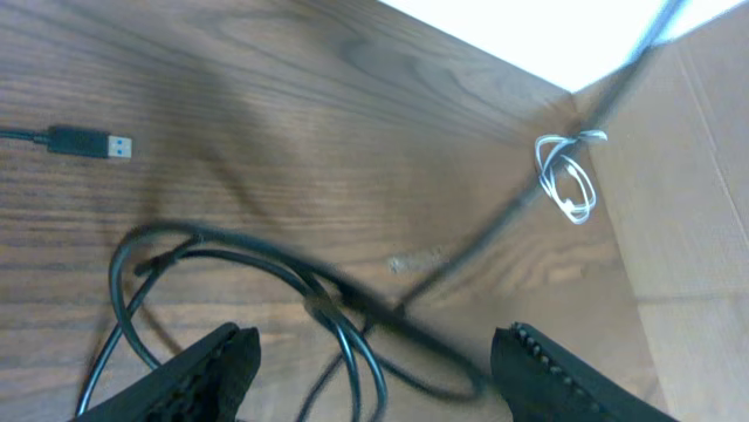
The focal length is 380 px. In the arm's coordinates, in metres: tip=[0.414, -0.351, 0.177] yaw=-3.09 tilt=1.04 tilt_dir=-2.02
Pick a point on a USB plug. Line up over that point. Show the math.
USB plug: at (87, 143)
Where the gripper would land: (183, 359)
Offset right in the picture ≈ -0.077 m
Offset up in the picture ≈ 0.117 m
Picture right, in the arm's axes = (cos(yaw), sin(yaw)) = (cos(-3.09), sin(-3.09)) = (-0.999, -0.052)
Picture up, in the arm's axes = (-sin(yaw), cos(yaw)) = (0.052, -0.999)
Move = offset right * picture right + offset up * picture up = -0.077 * (-0.999, -0.052) + 0.117 * (0.052, -0.999) = (0.083, -0.113) m
Target = tip + move = (0.414, -0.351) + (0.083, -0.113) = (0.497, -0.464) m
Distance to move = sqrt(0.083^2 + (-0.113)^2) = 0.140 m
Already lined up (within 0.02 m)? 0.140 >= 0.02, so no
